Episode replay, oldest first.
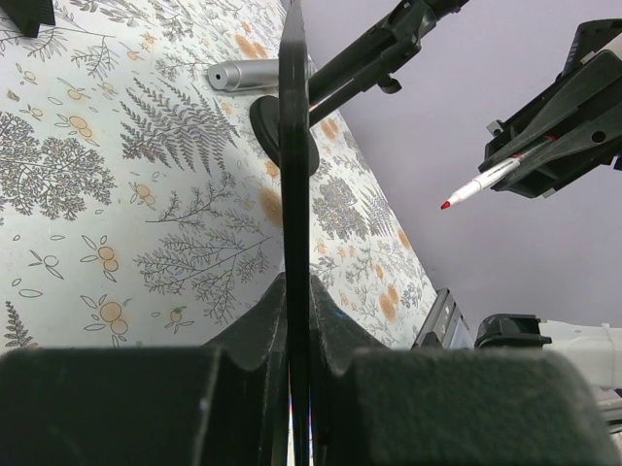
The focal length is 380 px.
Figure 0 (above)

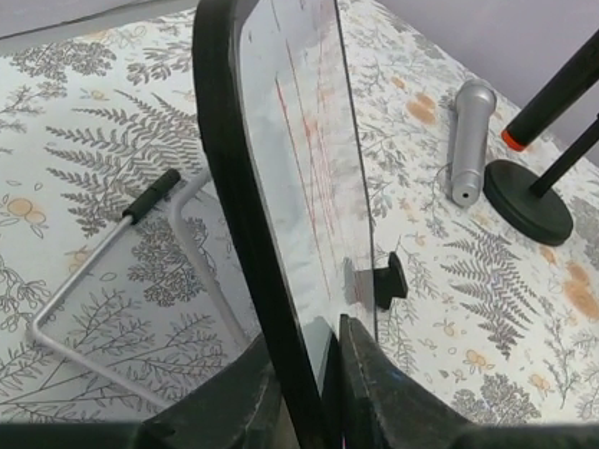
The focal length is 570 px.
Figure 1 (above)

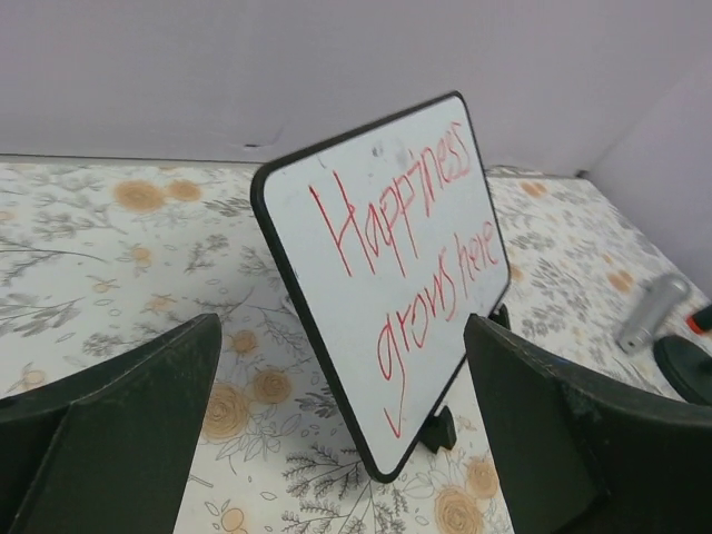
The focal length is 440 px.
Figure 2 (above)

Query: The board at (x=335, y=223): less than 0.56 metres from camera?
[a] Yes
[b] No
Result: a
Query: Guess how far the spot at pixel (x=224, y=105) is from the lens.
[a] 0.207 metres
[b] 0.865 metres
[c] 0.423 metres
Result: c
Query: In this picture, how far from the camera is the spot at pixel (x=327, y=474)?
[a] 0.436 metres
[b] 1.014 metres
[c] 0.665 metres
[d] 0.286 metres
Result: d
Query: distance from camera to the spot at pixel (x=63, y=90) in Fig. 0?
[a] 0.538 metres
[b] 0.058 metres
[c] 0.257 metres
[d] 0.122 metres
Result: c
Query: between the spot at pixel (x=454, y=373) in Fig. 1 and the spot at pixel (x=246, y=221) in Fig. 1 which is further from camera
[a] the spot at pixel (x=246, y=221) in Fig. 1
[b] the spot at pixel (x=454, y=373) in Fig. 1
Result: b
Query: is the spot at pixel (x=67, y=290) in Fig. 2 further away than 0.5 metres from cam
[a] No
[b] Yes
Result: a
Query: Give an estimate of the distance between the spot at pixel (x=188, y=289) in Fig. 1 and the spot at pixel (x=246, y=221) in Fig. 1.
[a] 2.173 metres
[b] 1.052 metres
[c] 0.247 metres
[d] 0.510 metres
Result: c
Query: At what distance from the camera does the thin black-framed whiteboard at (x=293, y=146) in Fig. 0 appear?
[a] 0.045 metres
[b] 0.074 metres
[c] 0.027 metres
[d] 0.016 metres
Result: b
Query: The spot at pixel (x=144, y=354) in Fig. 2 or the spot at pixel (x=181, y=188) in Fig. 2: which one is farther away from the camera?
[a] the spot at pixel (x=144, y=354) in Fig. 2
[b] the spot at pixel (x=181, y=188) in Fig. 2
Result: b
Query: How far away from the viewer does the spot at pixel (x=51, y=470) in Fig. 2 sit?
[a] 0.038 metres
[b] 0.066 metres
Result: b
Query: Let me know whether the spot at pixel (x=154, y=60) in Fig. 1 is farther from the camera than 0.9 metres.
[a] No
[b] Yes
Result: a
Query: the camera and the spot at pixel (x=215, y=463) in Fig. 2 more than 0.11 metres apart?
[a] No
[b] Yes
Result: b
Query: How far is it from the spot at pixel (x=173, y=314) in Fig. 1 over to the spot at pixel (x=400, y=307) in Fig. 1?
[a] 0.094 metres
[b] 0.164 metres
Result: b
